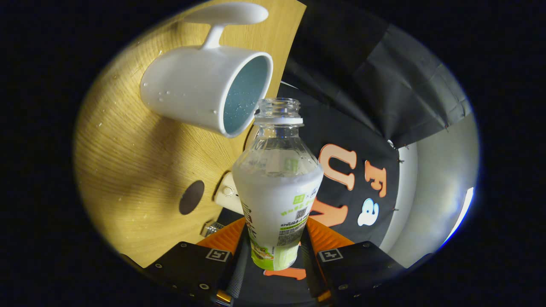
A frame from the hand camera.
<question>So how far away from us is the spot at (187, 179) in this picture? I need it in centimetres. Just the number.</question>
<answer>21.0</answer>
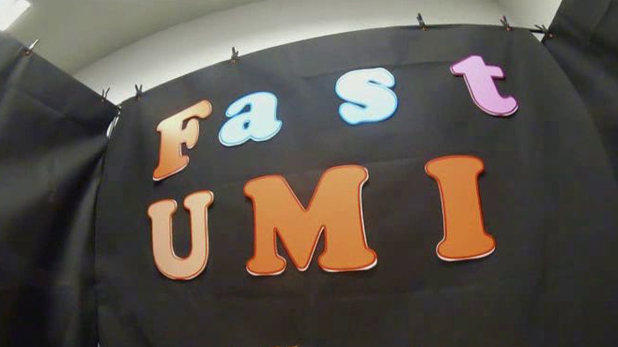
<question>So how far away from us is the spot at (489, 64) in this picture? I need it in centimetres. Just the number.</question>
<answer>86.6</answer>
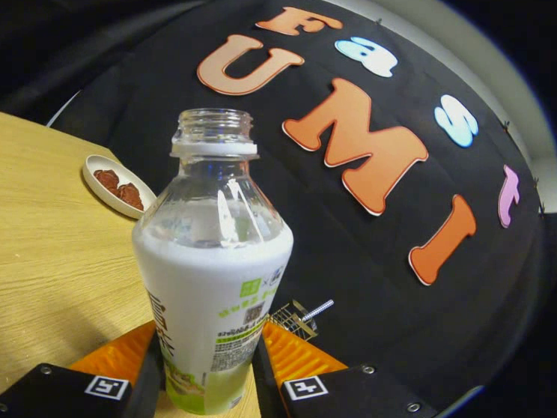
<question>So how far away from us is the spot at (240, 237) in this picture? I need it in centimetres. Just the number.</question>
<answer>7.1</answer>
